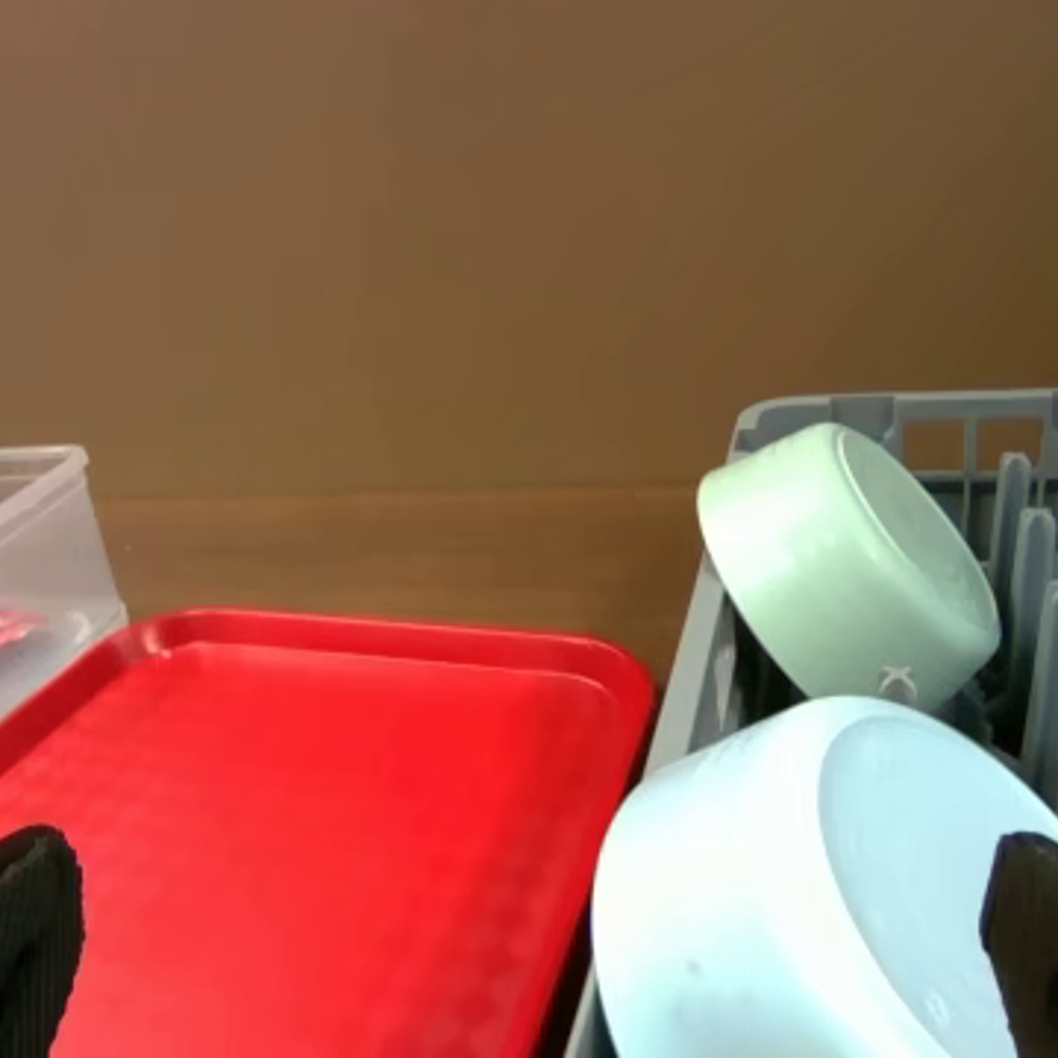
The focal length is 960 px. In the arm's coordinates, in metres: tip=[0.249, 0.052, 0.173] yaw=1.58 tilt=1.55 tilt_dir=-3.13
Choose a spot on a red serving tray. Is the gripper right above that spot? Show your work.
Red serving tray: at (327, 783)
Spot straight below the gripper: below the image
Gap right in the image ≈ -0.111 m
Gap up in the image ≈ 0.243 m
Image right, in the arm's axes = (cos(yaw), sin(yaw)) = (cos(1.58), sin(1.58)) = (-0.009, 1.000)
Image up, in the arm's axes = (-sin(yaw), cos(yaw)) = (-1.000, -0.009)
Move = gap right × image right + gap up × image up = -0.111 × (-0.009, 1.000) + 0.243 × (-1.000, -0.009) = (-0.242, -0.113) m
New position = tip + move = (0.249, 0.052) + (-0.242, -0.113) = (0.007, -0.061) m
Distance to move = √((-0.242)² + (-0.113)²) = 0.267 m
Lined up (within 0.02 m)? 0.267 ≥ 0.02, so no
